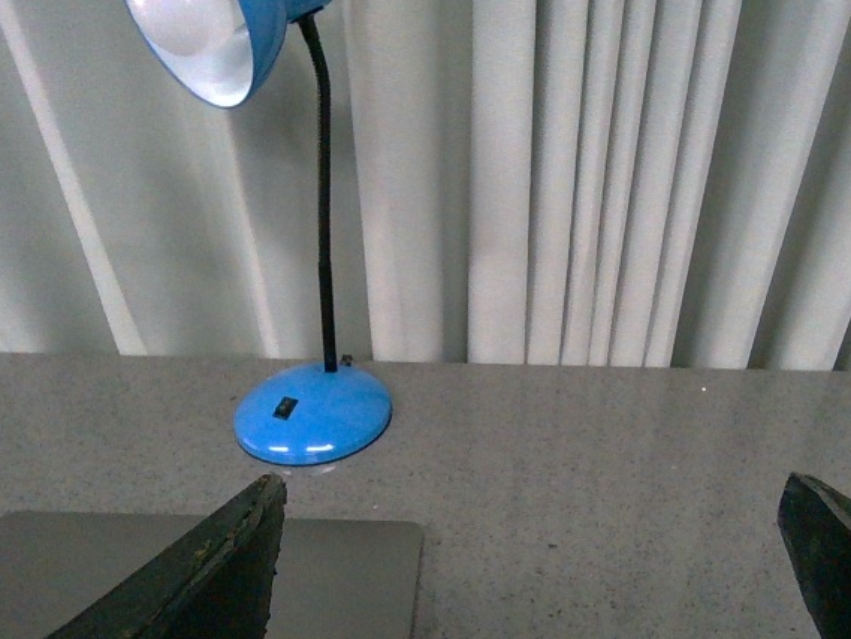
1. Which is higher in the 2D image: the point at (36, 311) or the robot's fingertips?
The point at (36, 311) is higher in the 2D image.
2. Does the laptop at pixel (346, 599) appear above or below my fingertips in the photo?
The laptop at pixel (346, 599) appears below the fingertips in the photo.
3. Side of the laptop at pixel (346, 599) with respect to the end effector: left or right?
Going by the photo, left.
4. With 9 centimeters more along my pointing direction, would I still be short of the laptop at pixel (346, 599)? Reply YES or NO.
YES
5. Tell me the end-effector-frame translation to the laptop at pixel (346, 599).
The gripper should go 8.8 centimeters to the left, 24.6 centimeters down and 17.0 centimeters forward.
